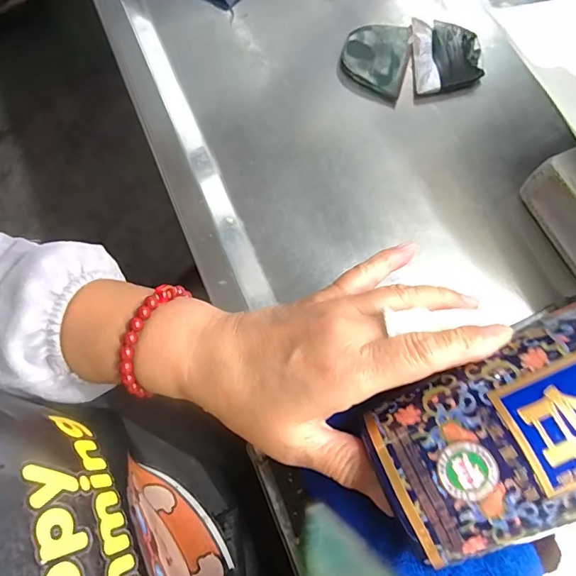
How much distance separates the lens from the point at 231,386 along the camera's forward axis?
0.223 meters

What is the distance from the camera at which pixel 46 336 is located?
253 millimetres

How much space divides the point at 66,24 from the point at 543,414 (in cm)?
156.5

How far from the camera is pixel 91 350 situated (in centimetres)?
24.8

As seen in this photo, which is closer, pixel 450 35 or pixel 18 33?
pixel 450 35

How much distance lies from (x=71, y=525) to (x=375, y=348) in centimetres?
14.7

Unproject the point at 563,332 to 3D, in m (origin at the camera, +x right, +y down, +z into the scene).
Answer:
(0.122, 0.020, 0.202)

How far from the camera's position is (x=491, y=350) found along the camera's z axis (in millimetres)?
211

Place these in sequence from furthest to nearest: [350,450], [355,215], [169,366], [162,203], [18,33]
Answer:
1. [18,33]
2. [162,203]
3. [355,215]
4. [169,366]
5. [350,450]

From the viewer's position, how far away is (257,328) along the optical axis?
0.238 meters

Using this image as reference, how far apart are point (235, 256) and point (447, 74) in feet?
0.832

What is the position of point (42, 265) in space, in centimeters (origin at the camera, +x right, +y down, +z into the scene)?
(-13.6, -1.2, 25.4)

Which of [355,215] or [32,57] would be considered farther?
[32,57]

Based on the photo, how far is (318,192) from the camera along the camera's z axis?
0.375m

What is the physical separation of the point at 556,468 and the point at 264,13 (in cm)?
46.0

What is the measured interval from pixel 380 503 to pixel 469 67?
37.6cm

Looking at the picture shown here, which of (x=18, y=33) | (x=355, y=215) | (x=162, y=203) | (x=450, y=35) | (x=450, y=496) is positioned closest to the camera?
(x=450, y=496)

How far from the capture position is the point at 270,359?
8.69 inches

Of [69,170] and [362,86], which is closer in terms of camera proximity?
[362,86]

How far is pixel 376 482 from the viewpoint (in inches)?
8.22

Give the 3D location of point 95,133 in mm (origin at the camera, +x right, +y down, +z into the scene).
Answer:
(-473, -380, 1121)

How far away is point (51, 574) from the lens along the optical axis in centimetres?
16.8

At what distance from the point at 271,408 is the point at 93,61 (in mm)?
1511
